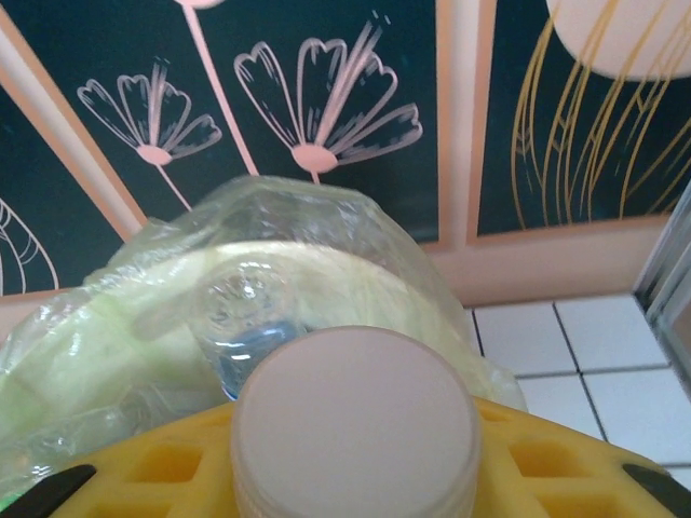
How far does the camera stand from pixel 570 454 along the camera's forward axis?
0.07m

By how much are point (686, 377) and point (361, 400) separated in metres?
0.55

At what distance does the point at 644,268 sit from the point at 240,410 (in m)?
0.59

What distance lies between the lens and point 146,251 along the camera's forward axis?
24.5 centimetres

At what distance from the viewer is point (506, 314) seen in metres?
0.54

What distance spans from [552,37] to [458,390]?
348 mm

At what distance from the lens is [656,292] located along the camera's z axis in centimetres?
51.0

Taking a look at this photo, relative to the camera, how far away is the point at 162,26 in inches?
12.34

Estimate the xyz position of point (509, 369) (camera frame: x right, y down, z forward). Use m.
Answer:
(0.189, 0.122, 0.490)

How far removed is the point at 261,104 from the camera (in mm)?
360

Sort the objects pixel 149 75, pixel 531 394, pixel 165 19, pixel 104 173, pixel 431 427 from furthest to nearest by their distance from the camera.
pixel 531 394 > pixel 104 173 > pixel 149 75 > pixel 165 19 > pixel 431 427

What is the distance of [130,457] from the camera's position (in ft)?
0.22

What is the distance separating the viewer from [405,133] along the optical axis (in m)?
0.38

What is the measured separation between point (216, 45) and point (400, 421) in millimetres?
339

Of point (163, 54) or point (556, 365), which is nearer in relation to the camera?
point (163, 54)

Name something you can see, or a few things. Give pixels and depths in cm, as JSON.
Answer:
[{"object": "cap", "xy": [356, 416], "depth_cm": 6.5}]

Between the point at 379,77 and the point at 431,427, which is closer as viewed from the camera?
the point at 431,427

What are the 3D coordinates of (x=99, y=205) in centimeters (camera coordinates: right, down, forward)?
(-25.5, -6.0, 44.0)
